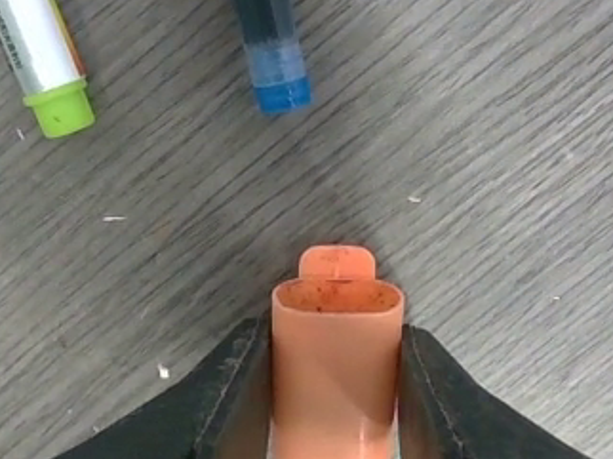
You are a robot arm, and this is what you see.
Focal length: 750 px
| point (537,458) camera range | 7.9 centimeters. |
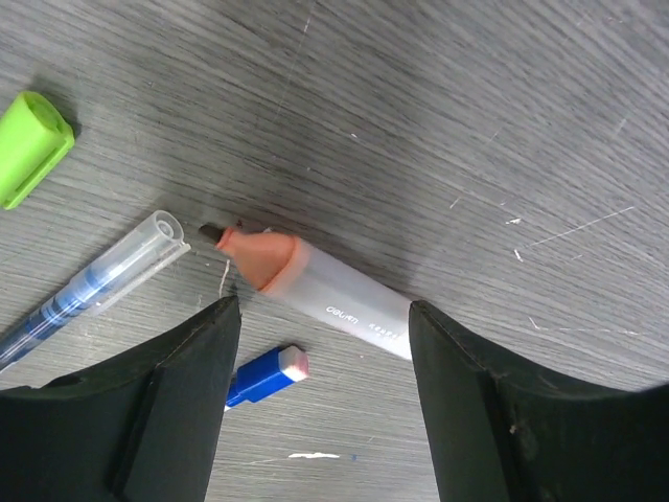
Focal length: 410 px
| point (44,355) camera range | 15.7 centimeters. |
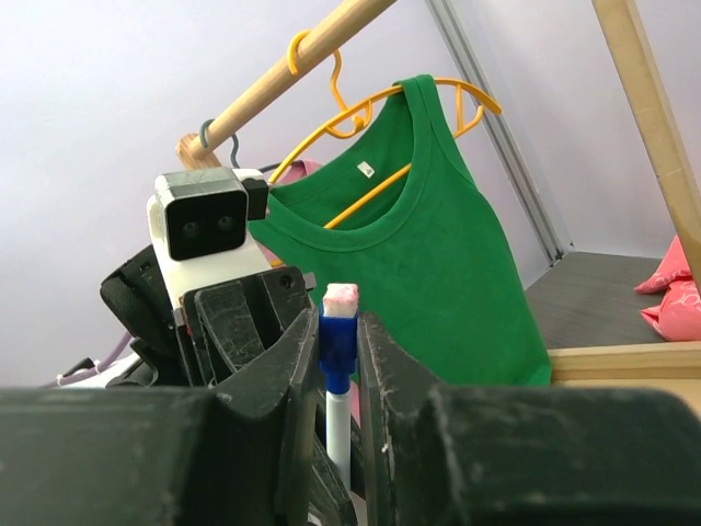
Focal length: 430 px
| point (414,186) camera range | 48.6 centimeters. |
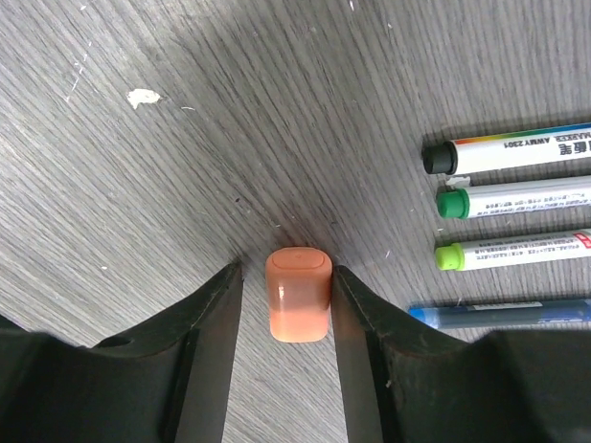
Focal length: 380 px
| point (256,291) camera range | 15.7 centimeters. |
